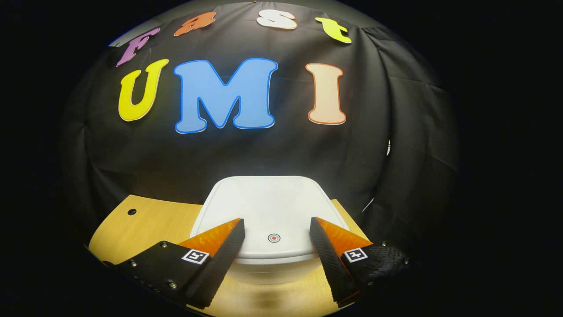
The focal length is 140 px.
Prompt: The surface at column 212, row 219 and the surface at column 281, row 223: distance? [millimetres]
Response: 95 millimetres

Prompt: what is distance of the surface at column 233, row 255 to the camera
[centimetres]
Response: 10 centimetres

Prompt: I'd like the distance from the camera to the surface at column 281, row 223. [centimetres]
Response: 17 centimetres

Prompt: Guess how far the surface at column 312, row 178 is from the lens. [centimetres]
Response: 59 centimetres

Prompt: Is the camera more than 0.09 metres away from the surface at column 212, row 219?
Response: yes

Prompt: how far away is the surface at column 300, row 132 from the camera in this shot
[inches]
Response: 19 inches

